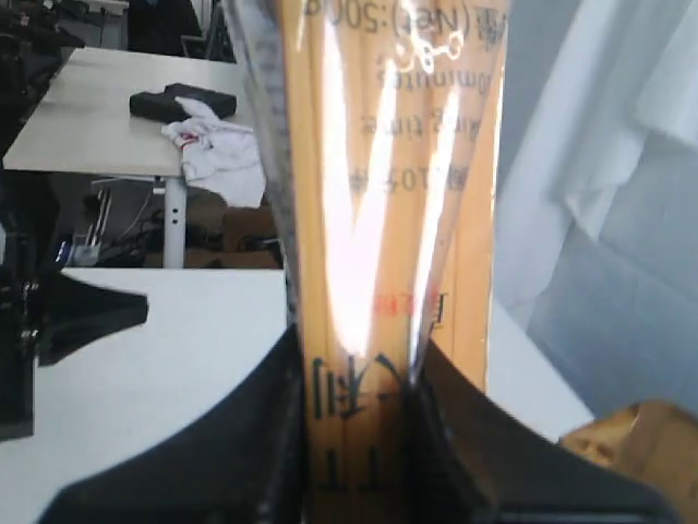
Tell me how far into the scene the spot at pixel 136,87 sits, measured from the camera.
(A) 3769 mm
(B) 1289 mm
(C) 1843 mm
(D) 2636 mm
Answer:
C
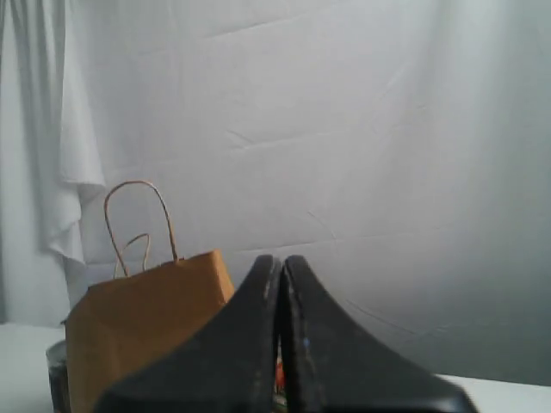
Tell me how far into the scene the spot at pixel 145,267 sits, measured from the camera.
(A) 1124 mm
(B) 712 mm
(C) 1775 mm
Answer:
A
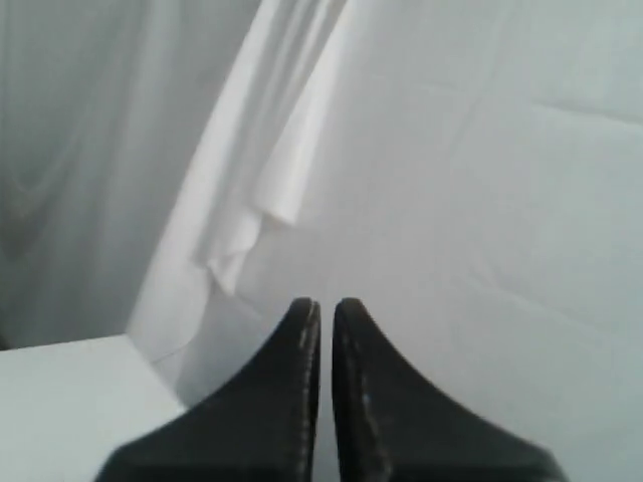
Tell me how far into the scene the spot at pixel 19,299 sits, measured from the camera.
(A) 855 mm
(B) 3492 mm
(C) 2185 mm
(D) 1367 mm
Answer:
D
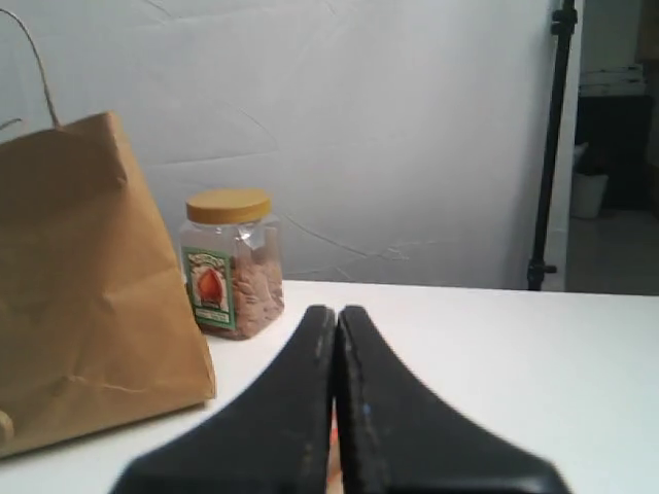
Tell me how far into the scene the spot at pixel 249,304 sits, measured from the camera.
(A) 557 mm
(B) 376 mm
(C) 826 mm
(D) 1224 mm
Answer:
A
